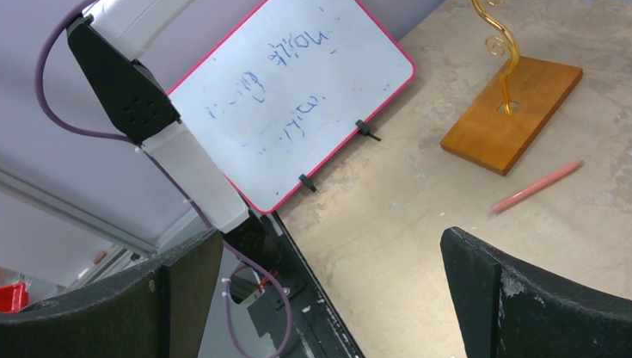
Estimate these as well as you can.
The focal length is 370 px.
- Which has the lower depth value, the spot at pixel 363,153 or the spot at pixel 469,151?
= spot at pixel 469,151
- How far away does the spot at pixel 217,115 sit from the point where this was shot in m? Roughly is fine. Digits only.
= 0.72
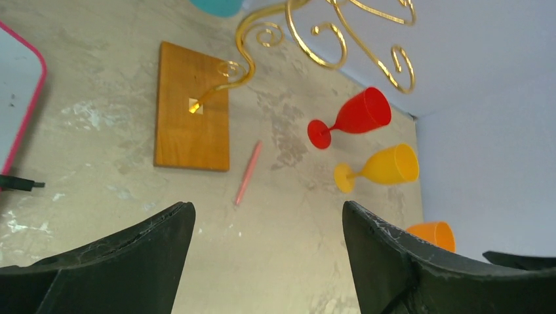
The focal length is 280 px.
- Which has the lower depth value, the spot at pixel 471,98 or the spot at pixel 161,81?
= spot at pixel 161,81
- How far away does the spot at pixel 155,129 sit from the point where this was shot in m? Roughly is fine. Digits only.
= 0.43
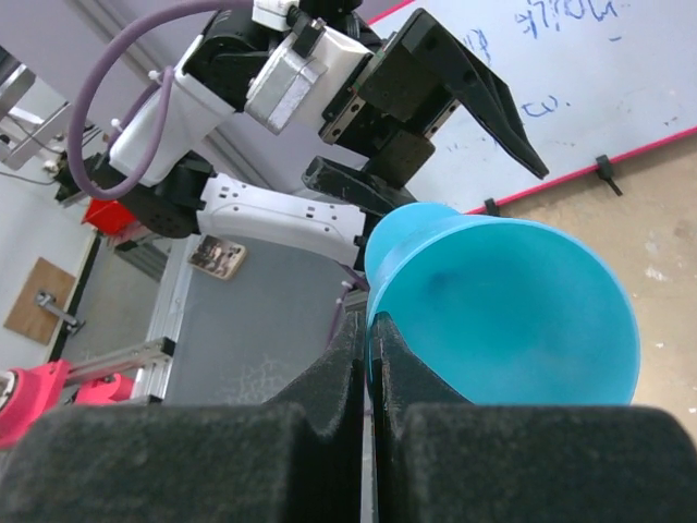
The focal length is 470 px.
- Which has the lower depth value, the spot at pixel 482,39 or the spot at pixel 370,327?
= spot at pixel 370,327
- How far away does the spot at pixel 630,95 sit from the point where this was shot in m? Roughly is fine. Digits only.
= 0.57
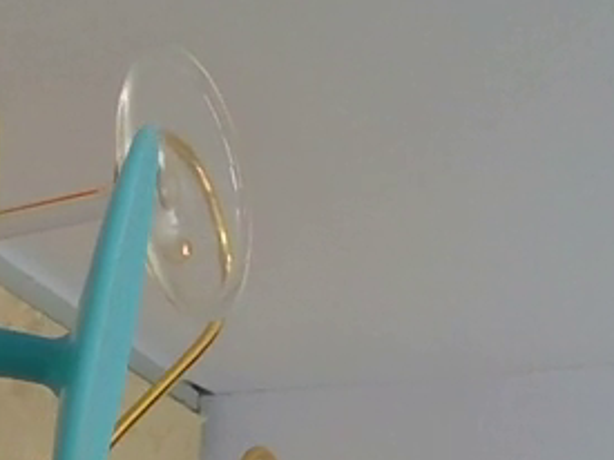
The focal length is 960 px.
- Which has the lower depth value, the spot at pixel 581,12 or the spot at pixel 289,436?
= spot at pixel 581,12
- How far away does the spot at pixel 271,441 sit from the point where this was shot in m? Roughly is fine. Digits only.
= 1.04
